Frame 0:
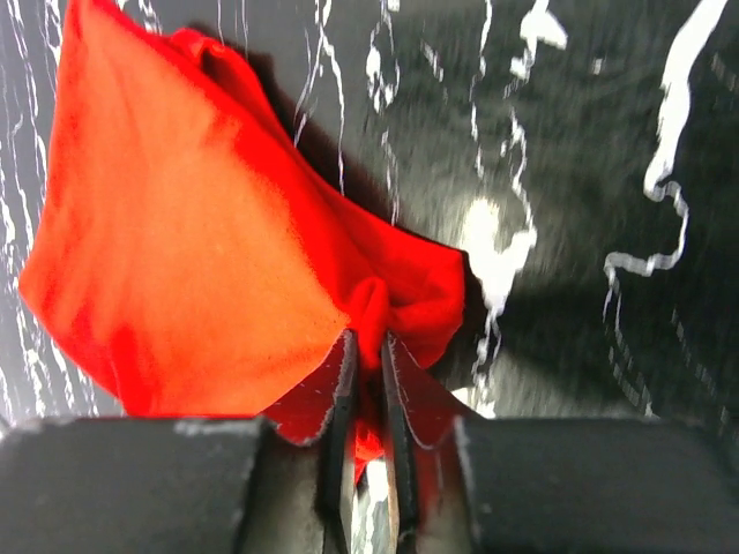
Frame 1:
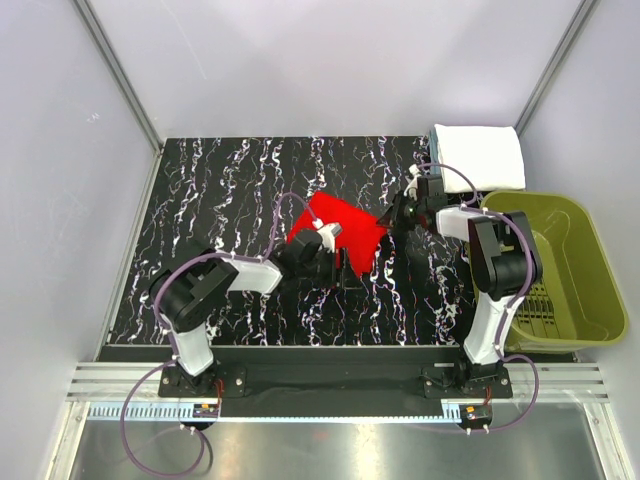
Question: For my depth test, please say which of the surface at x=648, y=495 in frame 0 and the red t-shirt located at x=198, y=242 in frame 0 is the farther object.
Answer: I think the red t-shirt located at x=198, y=242 in frame 0.

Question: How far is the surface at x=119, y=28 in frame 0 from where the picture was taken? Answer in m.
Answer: The depth is 0.200 meters.

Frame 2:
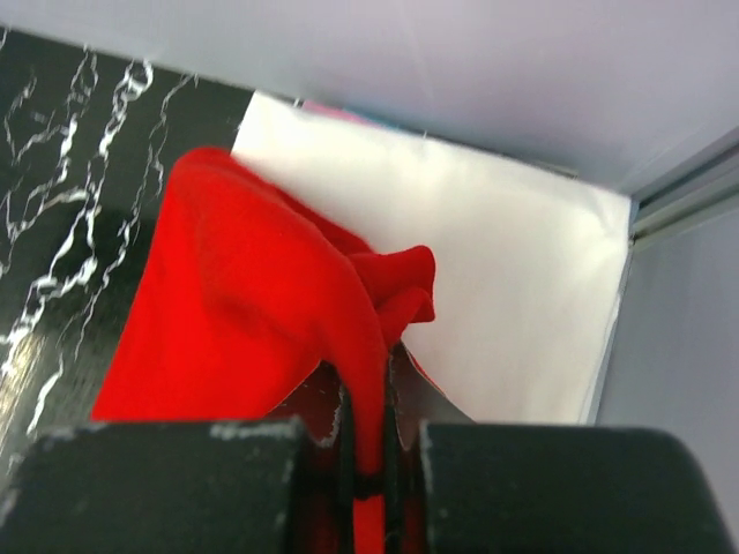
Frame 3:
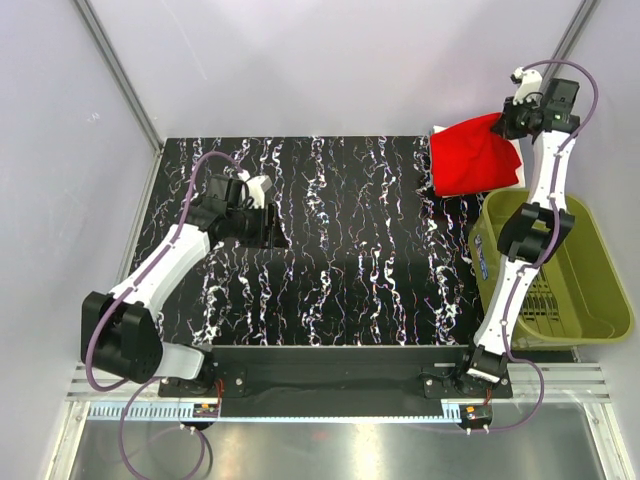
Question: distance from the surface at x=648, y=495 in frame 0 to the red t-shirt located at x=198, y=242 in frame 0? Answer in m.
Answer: 0.202 meters

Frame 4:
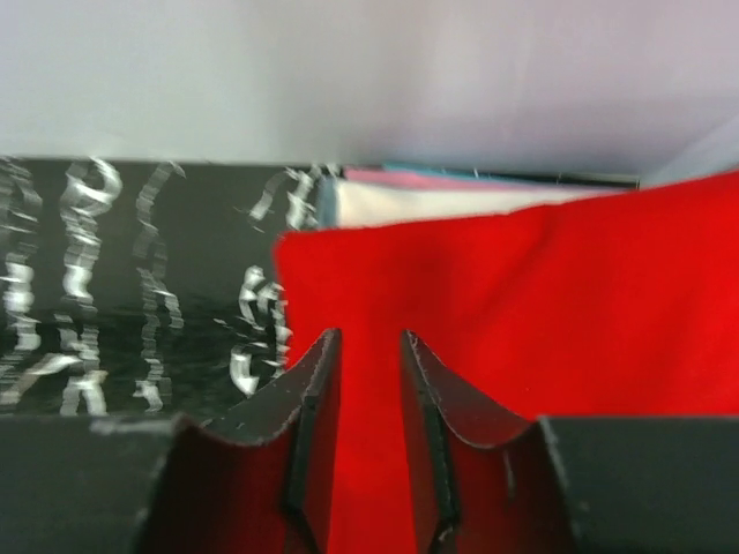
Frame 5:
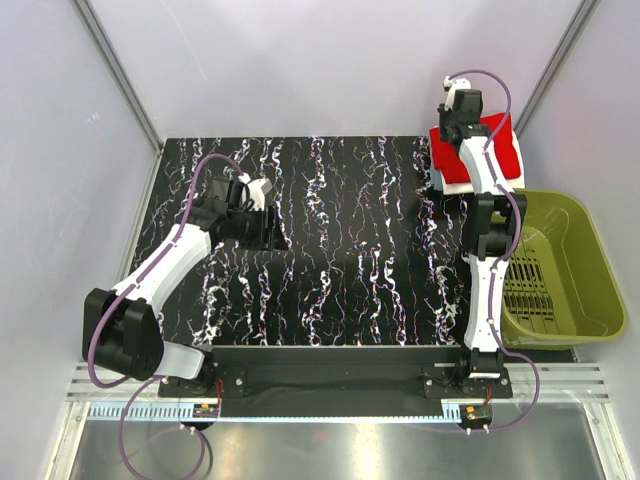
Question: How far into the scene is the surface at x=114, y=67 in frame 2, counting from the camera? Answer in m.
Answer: I'd estimate 0.387 meters.

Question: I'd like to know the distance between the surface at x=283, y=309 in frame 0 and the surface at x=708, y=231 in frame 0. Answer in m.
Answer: Estimated: 0.139 meters.

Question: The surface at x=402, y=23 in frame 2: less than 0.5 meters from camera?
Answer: yes

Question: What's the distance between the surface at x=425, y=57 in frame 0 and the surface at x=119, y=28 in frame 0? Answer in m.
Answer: 0.148 meters

